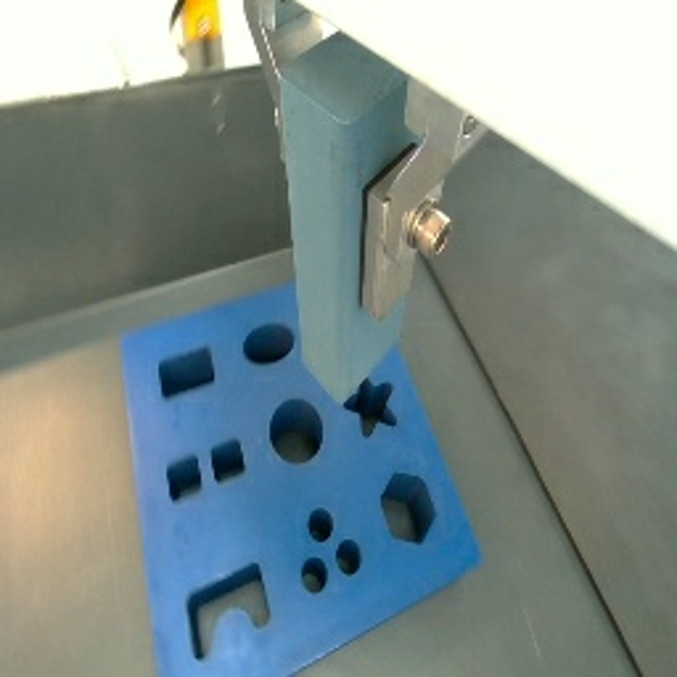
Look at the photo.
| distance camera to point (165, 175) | 38.5 cm. |
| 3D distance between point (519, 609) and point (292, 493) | 20.7 cm. |
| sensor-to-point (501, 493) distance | 38.2 cm. |
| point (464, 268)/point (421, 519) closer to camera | Point (421, 519). |
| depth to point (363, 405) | 38.1 cm. |
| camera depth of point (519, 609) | 34.1 cm. |
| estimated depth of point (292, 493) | 31.0 cm. |
